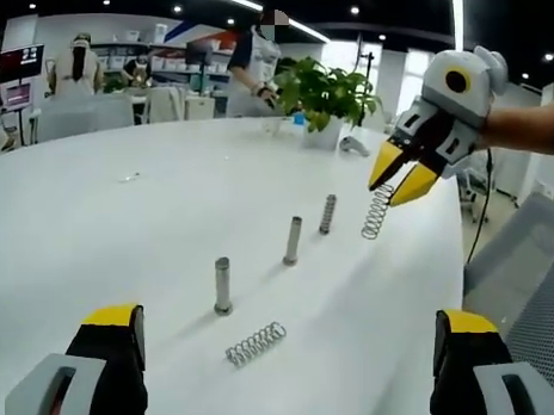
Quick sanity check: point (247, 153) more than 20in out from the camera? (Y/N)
Y
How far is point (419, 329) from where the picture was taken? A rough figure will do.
Around 0.20m.
